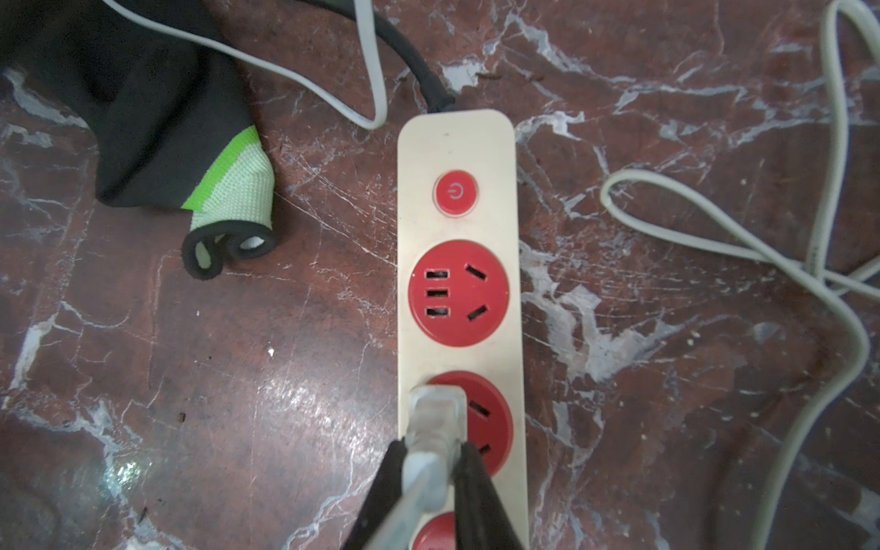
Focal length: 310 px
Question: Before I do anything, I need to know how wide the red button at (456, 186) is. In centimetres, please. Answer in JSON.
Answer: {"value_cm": 1.6}

